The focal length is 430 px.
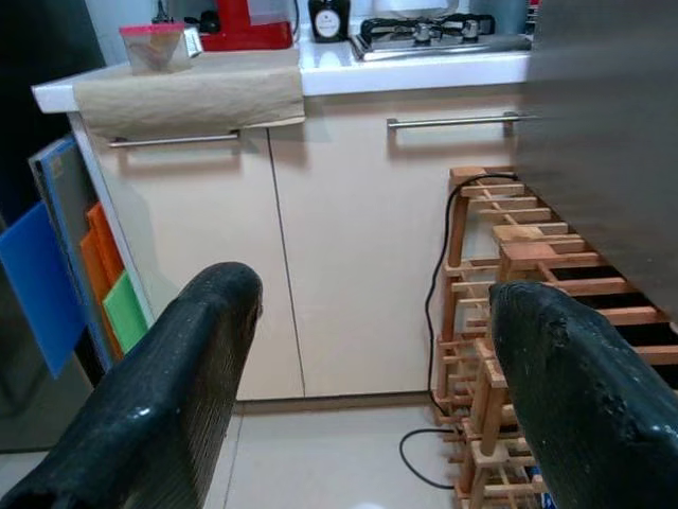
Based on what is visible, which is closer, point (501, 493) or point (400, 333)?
point (501, 493)

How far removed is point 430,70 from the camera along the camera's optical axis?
634mm

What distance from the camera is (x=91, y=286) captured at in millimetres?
720

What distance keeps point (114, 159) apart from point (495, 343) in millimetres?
731

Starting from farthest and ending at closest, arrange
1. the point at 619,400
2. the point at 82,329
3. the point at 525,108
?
1. the point at 82,329
2. the point at 525,108
3. the point at 619,400

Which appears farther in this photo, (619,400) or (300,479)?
(300,479)

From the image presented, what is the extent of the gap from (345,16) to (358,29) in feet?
0.146

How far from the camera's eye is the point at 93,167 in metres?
0.699

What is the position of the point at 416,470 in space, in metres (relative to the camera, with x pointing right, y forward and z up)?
(0.162, 0.889, -0.463)

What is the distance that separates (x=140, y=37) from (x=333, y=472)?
0.875 metres

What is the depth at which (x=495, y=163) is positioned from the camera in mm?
701

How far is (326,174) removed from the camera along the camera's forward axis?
710 mm

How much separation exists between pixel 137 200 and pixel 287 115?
30.5 cm

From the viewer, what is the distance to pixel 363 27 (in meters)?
0.894

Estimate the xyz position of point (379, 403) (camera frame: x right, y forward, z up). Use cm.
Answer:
(9.8, 103.3, -37.5)

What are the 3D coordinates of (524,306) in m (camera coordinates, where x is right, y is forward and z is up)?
(0.037, 0.086, -0.012)

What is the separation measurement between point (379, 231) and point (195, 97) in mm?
366

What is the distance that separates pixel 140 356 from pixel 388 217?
697 millimetres

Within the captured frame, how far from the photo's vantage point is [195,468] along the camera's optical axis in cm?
6.7

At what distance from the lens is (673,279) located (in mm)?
355

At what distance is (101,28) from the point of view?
104.4 centimetres

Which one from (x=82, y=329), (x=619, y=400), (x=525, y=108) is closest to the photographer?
(x=619, y=400)

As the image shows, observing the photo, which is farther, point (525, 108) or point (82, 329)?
point (82, 329)
